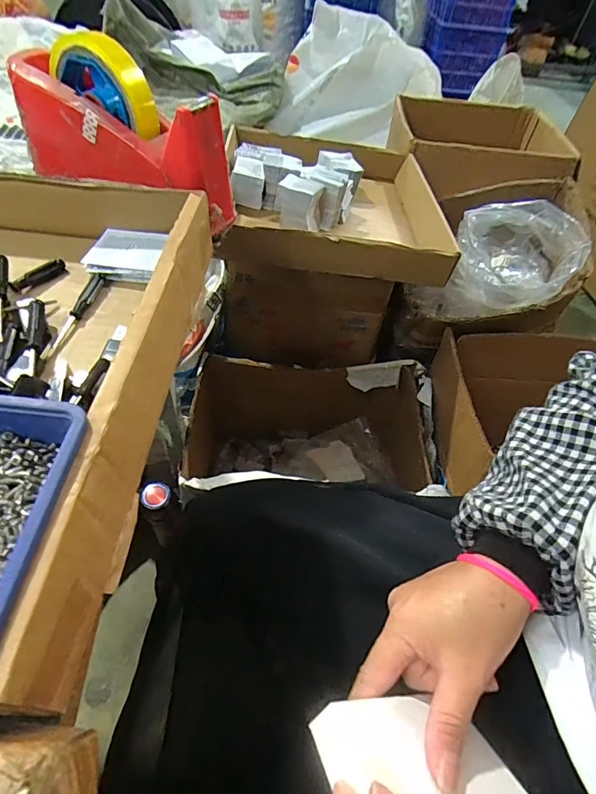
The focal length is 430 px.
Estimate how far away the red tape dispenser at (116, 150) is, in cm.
35.8
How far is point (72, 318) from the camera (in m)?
0.307
